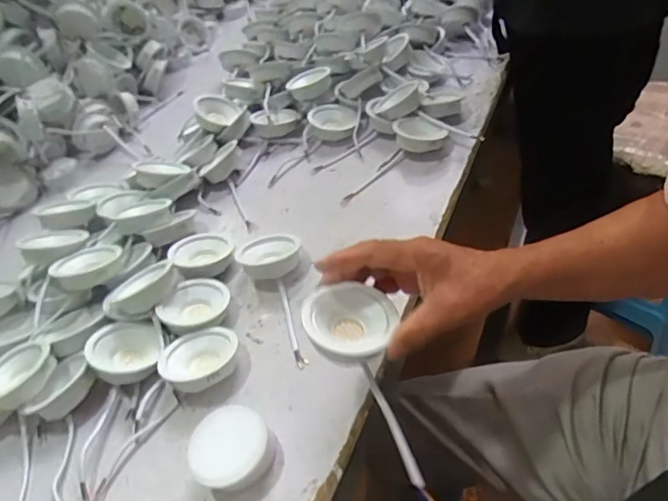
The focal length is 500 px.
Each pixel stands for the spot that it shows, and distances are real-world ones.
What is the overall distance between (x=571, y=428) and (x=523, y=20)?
556mm

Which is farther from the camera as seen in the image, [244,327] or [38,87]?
[38,87]

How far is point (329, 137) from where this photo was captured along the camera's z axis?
71.5 cm

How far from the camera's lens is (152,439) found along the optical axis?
456 mm

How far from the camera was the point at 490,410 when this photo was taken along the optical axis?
0.512 metres

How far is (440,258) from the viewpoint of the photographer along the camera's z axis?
0.357 m

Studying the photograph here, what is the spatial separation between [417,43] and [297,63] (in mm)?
205

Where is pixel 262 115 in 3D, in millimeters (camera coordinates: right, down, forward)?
(-104, -198, 743)

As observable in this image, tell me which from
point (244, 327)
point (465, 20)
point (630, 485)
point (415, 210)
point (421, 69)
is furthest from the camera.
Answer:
point (465, 20)

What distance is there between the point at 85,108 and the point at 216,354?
0.570 meters

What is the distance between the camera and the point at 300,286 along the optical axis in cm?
54.1

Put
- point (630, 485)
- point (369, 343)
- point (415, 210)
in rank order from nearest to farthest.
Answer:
point (369, 343), point (630, 485), point (415, 210)

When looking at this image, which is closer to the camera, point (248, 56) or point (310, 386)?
point (310, 386)

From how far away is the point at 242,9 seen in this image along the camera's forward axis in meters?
1.224

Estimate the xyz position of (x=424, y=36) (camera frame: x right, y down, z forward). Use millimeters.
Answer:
(145, -340, 779)

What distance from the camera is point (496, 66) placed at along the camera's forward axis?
2.488 ft

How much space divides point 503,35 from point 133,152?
2.001ft

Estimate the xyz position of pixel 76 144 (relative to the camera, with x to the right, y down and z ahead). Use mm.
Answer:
(-424, -175, 866)

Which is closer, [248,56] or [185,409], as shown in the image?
[185,409]

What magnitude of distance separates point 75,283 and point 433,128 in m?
0.457

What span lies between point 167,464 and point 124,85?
2.374 feet

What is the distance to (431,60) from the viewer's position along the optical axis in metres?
0.772

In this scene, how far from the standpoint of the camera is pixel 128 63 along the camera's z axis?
940 mm
